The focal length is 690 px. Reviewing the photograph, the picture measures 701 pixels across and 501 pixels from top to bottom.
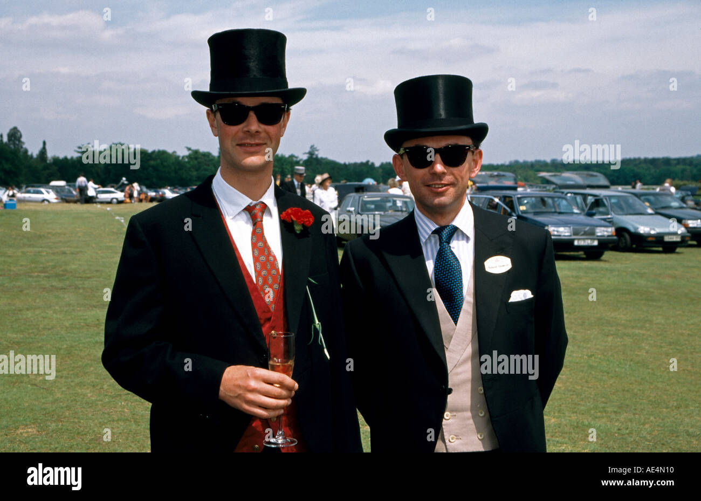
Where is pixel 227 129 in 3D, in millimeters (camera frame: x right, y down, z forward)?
(-478, -471, 2693)

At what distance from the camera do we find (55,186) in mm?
68188

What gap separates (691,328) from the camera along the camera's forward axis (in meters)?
9.64

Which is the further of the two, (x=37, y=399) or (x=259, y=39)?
(x=37, y=399)

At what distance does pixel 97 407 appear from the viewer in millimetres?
6043

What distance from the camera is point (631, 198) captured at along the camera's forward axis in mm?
22250

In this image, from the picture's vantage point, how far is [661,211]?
75.7 feet

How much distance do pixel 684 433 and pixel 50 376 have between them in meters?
5.82

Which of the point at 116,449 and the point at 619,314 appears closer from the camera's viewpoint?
the point at 116,449

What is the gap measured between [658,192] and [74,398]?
22645mm

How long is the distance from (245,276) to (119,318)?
48 centimetres

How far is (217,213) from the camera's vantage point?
2.73m

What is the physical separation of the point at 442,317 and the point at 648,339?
6.95 metres

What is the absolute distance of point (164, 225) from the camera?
2631 millimetres

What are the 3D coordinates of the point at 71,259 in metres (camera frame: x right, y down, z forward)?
(-6.64, 0.21, 16.55)

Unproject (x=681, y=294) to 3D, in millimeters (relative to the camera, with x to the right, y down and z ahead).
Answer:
(5993, 790, 12555)

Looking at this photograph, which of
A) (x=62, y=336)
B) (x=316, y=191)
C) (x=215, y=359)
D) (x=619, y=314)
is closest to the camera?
(x=215, y=359)

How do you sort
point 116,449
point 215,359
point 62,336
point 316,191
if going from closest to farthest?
point 215,359
point 116,449
point 62,336
point 316,191

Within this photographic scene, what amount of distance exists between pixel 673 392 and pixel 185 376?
18.5ft

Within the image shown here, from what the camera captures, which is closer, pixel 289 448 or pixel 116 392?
pixel 289 448

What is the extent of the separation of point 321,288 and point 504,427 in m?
0.91

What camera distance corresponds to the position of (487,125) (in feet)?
9.80

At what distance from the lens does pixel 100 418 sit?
5777mm
